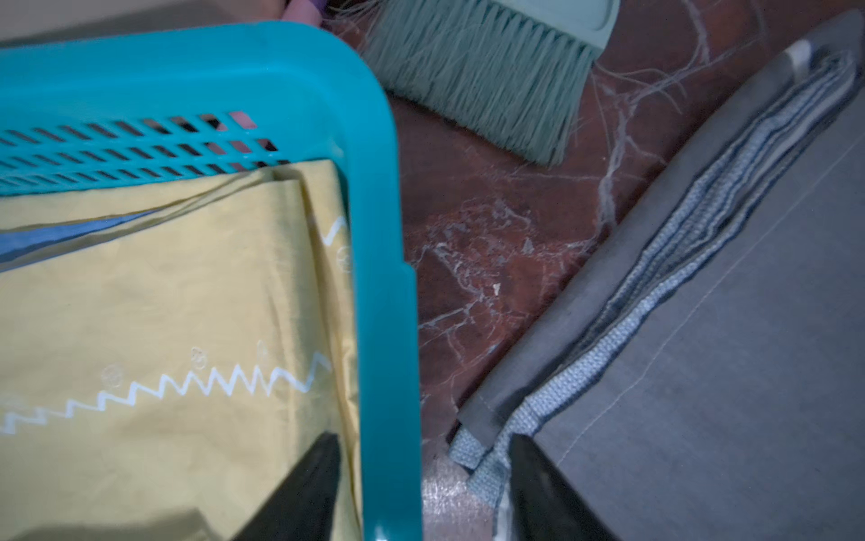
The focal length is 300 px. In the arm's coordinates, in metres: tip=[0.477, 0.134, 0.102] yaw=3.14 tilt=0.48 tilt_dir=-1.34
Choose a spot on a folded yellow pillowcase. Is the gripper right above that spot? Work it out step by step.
Folded yellow pillowcase: pixel (164, 300)
Going straight down, the gripper lands at: (425, 445)
Gap right in the image ≈ -0.130 m
Gap up in the image ≈ 0.037 m
Image right, in the arm's axes = (cos(yaw), sin(yaw)) = (cos(3.14), sin(3.14)) = (-1.000, 0.002)
Image up, in the arm's axes = (-sin(yaw), cos(yaw)) = (-0.002, -1.000)
Move = gap right * image right + gap up * image up = -0.130 * (-1.000, 0.002) + 0.037 * (-0.002, -1.000) = (0.130, -0.037) m
Goal = tip + move = (0.477, 0.134) + (0.130, -0.037) = (0.607, 0.097) m
Distance to move = sqrt(0.130^2 + (-0.037)^2) = 0.135 m
Lined up (within 0.02 m)? 0.135 >= 0.02, so no
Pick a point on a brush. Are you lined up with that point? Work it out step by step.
Brush: pixel (477, 79)
Going straight down, the gripper lands at: (425, 445)
Gap right in the image ≈ 0.019 m
Gap up in the image ≈ 0.153 m
Image right, in the arm's axes = (cos(yaw), sin(yaw)) = (cos(3.14), sin(3.14)) = (-1.000, 0.002)
Image up, in the arm's axes = (-sin(yaw), cos(yaw)) = (-0.002, -1.000)
Move = gap right * image right + gap up * image up = 0.019 * (-1.000, 0.002) + 0.153 * (-0.002, -1.000) = (-0.019, -0.153) m
Goal = tip + move = (0.477, 0.134) + (-0.019, -0.153) = (0.458, -0.019) m
Distance to move = sqrt((-0.019)^2 + (-0.153)^2) = 0.154 m
Lined up (within 0.02 m)? 0.154 >= 0.02, so no
